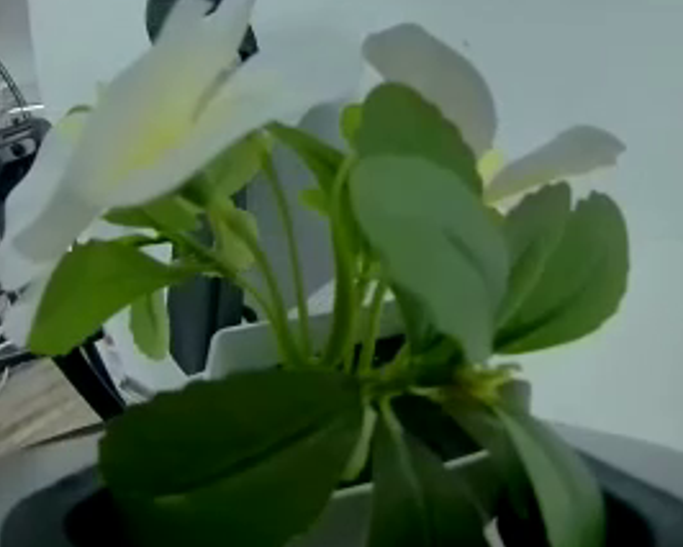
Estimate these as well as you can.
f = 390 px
Which of point (98, 21) and point (563, 26) is at the greater distance from the camera? point (98, 21)
What is the distance between the camera and point (638, 47)? 30.2 cm
which is deeper point (504, 109) or point (661, 109) point (504, 109)
Depth of point (653, 73) from the viewer? 30.4 cm
I'd like the distance from the camera to point (576, 1). 31.7 cm
